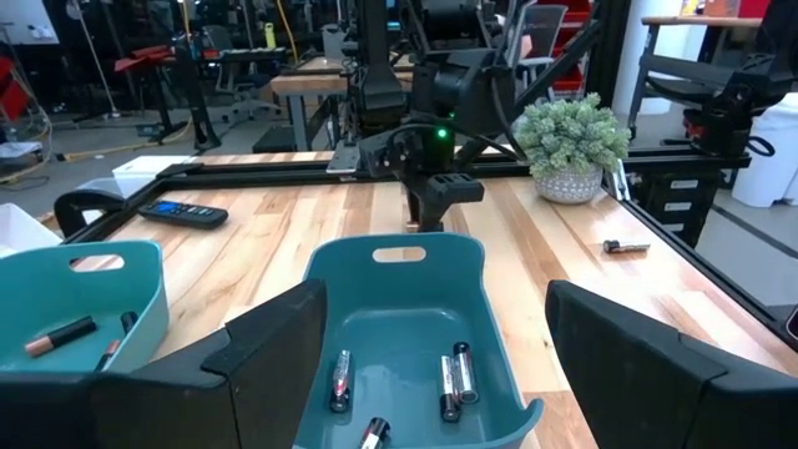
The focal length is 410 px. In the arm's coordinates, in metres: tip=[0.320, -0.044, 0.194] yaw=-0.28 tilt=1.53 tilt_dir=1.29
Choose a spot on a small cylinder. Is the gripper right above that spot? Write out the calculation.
Small cylinder: at (464, 368)
Spot straight below the gripper: below the picture
Offset right in the picture ≈ 0.029 m
Offset up in the picture ≈ 0.150 m
Picture right, in the arm's axes = (cos(yaw), sin(yaw)) = (cos(-0.28), sin(-0.28)) = (0.961, -0.276)
Picture up, in the arm's axes = (-sin(yaw), cos(yaw)) = (0.276, 0.961)
Move = offset right · picture right + offset up · picture up = 0.029 · (0.961, -0.276) + 0.150 · (0.276, 0.961) = (0.069, 0.136) m
Goal = tip + move = (0.320, -0.044) + (0.069, 0.136) = (0.389, 0.092) m
Length of the move = √(0.069² + 0.136²) = 0.153 m
Lined up (within 0.02 m)? 0.153 ≥ 0.02, so no
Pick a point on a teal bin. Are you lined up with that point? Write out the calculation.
Teal bin: at (408, 307)
Spot straight below the gripper: below the picture
Offset right in the picture ≈ -0.012 m
Offset up in the picture ≈ 0.232 m
Picture right, in the arm's axes = (cos(yaw), sin(yaw)) = (cos(-0.28), sin(-0.28)) = (0.961, -0.276)
Picture up, in the arm's axes = (-sin(yaw), cos(yaw)) = (0.276, 0.961)
Move = offset right · picture right + offset up · picture up = -0.012 · (0.961, -0.276) + 0.232 · (0.276, 0.961) = (0.053, 0.226) m
Goal = tip + move = (0.320, -0.044) + (0.053, 0.226) = (0.373, 0.182) m
Length of the move = √(0.053² + 0.226²) = 0.232 m
Lined up (within 0.02 m)? 0.232 ≥ 0.02, so no
